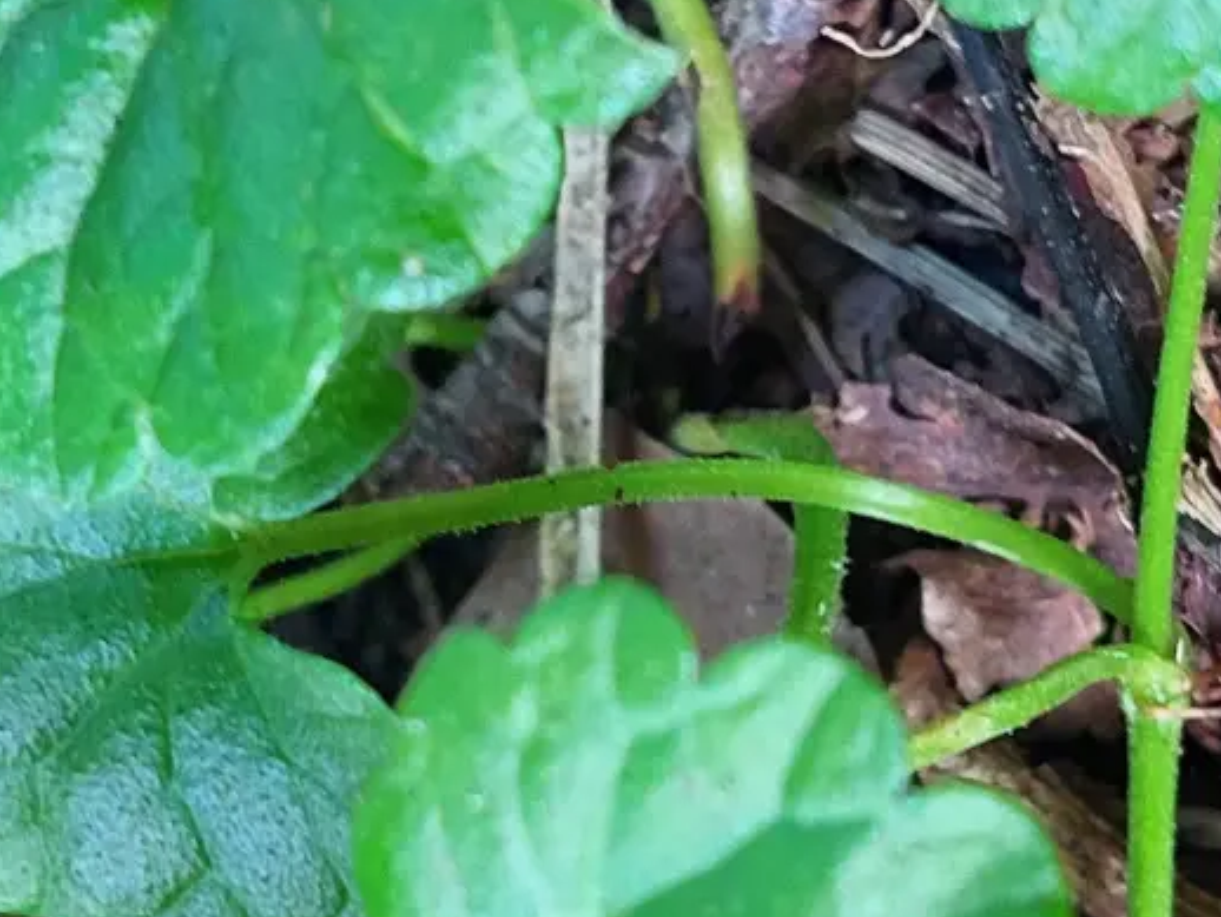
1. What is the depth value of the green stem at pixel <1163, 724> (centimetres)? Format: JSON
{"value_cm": 8.7}
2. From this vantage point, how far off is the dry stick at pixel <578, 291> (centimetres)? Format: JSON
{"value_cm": 9.8}
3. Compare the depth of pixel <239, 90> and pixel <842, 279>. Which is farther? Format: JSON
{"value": "pixel <842, 279>"}
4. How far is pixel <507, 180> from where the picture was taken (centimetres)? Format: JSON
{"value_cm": 7.4}
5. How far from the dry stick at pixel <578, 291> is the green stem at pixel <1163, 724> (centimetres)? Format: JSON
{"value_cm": 2.2}
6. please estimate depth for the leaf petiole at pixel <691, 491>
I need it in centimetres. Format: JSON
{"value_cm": 8.8}
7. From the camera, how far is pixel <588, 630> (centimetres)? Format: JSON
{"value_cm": 7.7}
